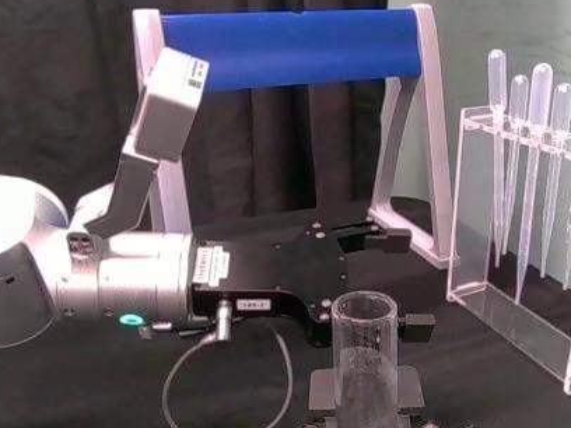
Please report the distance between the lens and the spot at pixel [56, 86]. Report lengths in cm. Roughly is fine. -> 113 centimeters
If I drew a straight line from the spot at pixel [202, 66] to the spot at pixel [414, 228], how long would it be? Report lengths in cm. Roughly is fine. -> 47 centimeters
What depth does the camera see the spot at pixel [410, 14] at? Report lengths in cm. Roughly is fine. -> 56 centimeters
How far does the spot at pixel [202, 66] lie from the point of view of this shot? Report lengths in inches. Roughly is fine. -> 11 inches
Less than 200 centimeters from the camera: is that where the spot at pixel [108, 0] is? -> Yes
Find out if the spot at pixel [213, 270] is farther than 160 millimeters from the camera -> Yes
